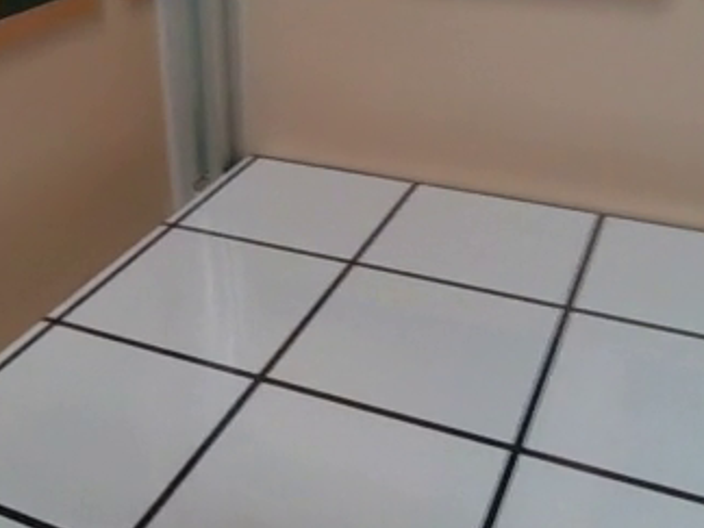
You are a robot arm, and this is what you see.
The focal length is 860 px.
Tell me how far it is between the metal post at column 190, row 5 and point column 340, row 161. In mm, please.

127 millimetres

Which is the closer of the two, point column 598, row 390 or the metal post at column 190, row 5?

point column 598, row 390

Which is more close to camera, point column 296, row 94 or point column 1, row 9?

point column 1, row 9

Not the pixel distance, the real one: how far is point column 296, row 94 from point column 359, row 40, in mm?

52 millimetres

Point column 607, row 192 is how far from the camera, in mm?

489 millimetres

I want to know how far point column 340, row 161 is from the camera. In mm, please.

538 millimetres

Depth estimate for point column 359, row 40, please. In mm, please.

506 millimetres

